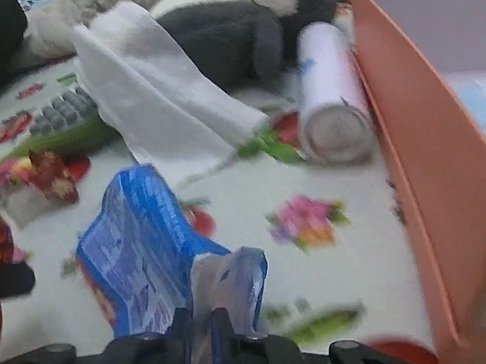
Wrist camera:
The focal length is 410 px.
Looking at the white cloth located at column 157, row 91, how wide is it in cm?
9.7 centimeters
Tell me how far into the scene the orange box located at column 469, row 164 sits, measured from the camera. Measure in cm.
13.8 centimeters
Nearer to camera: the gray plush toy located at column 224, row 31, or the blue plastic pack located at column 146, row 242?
the blue plastic pack
